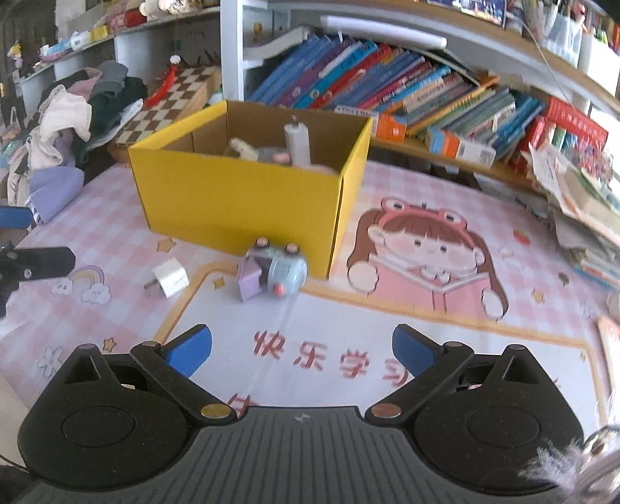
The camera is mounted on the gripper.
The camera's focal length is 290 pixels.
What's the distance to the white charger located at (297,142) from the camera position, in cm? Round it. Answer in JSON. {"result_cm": 35}
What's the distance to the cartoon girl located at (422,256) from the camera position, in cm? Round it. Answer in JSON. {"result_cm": 33}
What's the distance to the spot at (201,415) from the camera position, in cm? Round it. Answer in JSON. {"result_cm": 5}
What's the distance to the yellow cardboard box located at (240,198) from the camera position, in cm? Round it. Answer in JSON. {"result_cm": 26}
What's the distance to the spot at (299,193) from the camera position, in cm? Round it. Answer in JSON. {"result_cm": 24}
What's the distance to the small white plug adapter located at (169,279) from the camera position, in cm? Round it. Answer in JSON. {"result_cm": 26}
